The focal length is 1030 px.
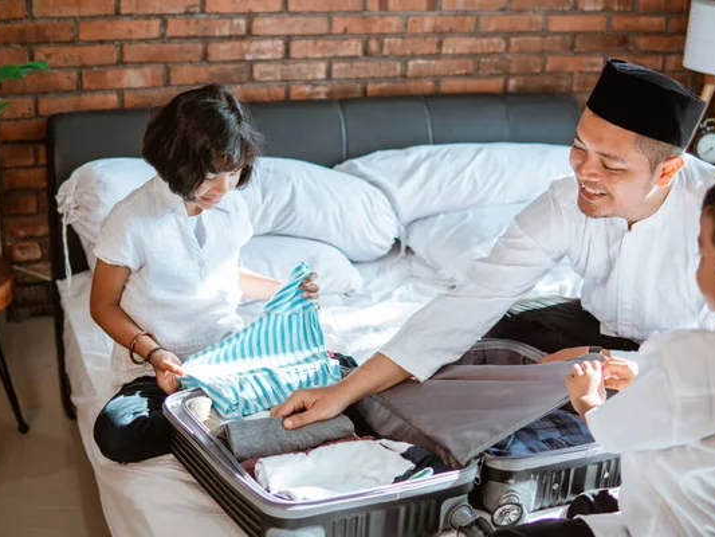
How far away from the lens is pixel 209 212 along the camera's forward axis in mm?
2166

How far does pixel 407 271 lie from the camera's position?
2.85m

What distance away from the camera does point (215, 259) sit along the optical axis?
217 cm

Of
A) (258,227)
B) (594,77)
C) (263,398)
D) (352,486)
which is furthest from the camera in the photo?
(594,77)

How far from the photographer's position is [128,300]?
209 centimetres

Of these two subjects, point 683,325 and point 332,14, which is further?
point 332,14

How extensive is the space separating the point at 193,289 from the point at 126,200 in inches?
9.0

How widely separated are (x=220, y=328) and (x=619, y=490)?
0.93m

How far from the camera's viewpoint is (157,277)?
209cm

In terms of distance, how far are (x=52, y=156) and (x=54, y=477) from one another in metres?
0.85

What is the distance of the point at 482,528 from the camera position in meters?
1.57

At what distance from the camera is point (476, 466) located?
164 centimetres

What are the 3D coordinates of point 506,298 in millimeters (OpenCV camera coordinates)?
(283, 57, 1967)

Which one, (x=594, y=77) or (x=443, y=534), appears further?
(x=594, y=77)

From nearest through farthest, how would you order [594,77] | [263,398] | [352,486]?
1. [352,486]
2. [263,398]
3. [594,77]

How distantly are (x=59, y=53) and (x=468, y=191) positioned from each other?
1.22 m

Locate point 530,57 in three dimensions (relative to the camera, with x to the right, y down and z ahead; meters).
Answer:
(0.59, -0.72, 3.53)

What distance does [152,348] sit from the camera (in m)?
2.03

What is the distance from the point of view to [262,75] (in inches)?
124

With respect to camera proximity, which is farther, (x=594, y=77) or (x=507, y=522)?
(x=594, y=77)

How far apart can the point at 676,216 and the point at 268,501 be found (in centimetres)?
98

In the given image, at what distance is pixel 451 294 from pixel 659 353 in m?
0.61

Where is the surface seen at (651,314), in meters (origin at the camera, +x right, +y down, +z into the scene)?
(0.58, 0.09, 2.06)
